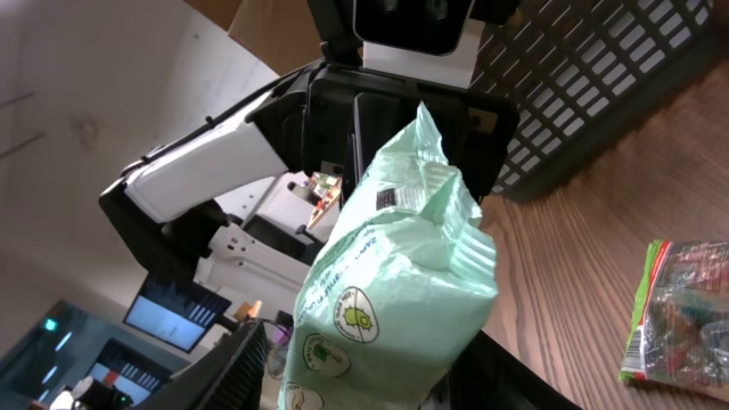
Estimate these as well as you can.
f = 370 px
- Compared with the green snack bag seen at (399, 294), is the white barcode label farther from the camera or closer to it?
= farther
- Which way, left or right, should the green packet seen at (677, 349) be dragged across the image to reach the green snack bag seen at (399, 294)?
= left
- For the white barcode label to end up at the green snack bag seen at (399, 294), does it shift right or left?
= left
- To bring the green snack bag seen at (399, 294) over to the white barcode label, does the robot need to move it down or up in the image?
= down
